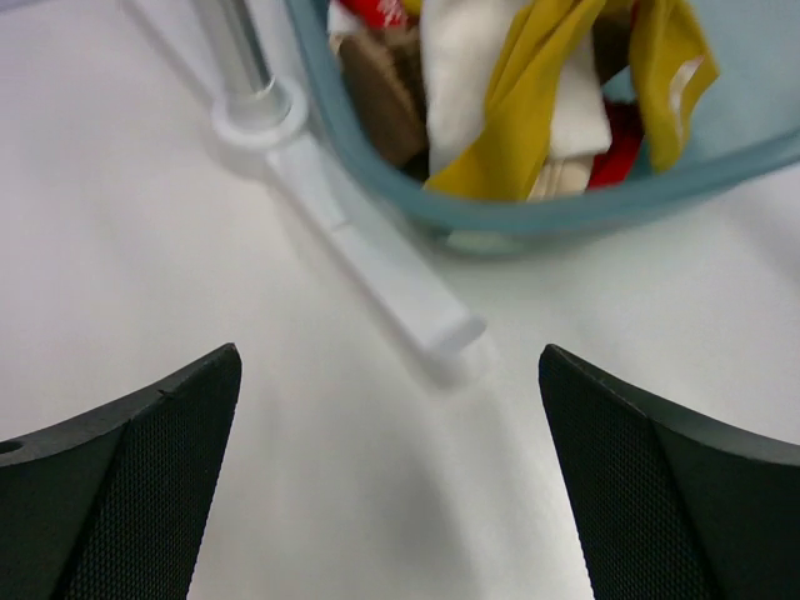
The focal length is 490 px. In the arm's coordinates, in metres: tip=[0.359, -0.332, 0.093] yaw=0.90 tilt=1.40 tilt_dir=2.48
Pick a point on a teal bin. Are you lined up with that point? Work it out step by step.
Teal bin: at (745, 121)
Where the gripper would land if lowered straight down: (393, 430)
Gap right in the image: about 0.217 m
Gap up in the image: about 0.186 m
Image right, in the arm's axes = (cos(yaw), sin(yaw)) = (cos(0.90), sin(0.90)) = (0.622, 0.783)
Image up, in the arm's axes = (-sin(yaw), cos(yaw)) = (-0.783, 0.622)
Move = gap right * image right + gap up * image up = 0.217 * (0.622, 0.783) + 0.186 * (-0.783, 0.622) = (-0.011, 0.286) m
Goal = tip + move = (0.359, -0.332) + (-0.011, 0.286) = (0.348, -0.046) m
Length of the move = sqrt((-0.011)^2 + 0.286^2) = 0.286 m
Lined up (within 0.02 m)? 0.286 >= 0.02, so no
